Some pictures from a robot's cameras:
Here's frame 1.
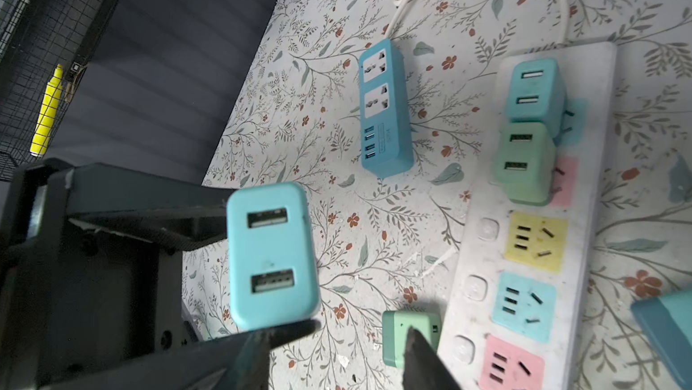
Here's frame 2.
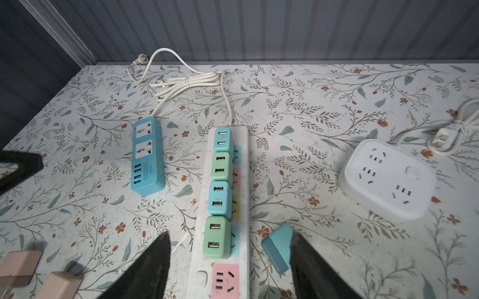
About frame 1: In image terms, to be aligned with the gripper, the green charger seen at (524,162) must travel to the left.
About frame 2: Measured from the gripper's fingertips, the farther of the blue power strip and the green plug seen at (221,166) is the blue power strip.
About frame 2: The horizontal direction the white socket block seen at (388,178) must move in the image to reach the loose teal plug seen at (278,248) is left.
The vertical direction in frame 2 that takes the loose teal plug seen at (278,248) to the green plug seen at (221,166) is up.
